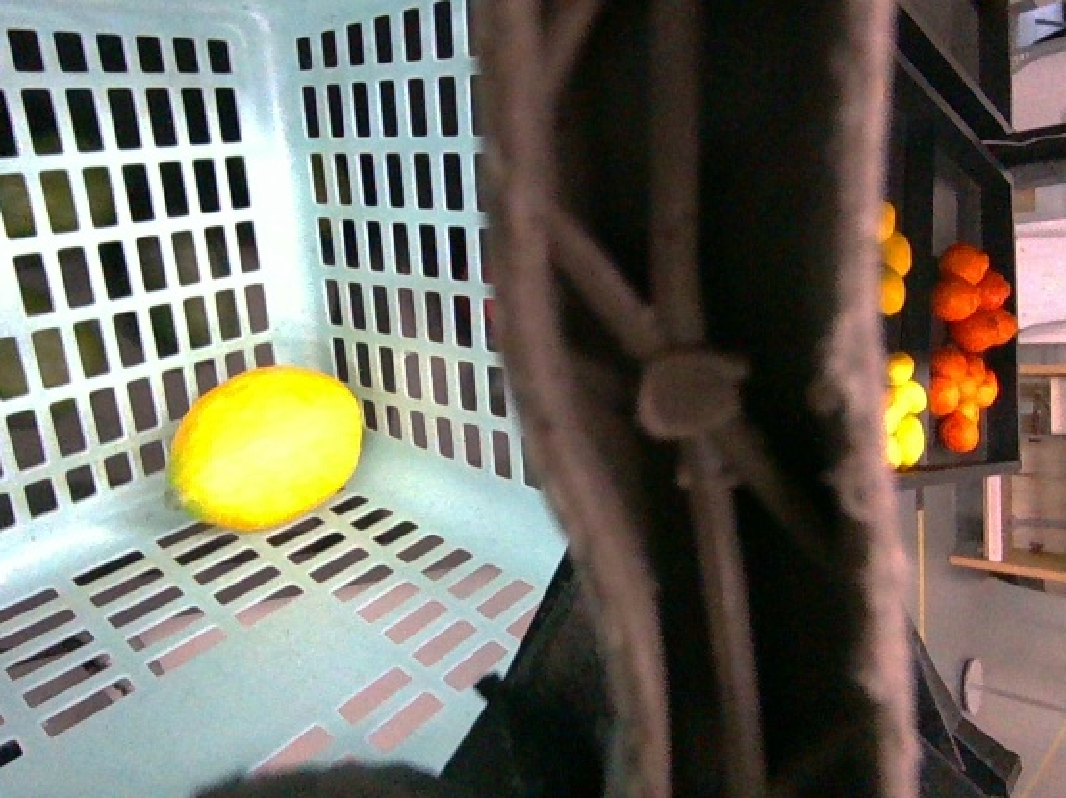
> Please report the distance between the lens and the lemon seen at <268, 445>.
about 11.8in
> What's the grasp width for the lemon seen at <268, 445>?
about 2.9in
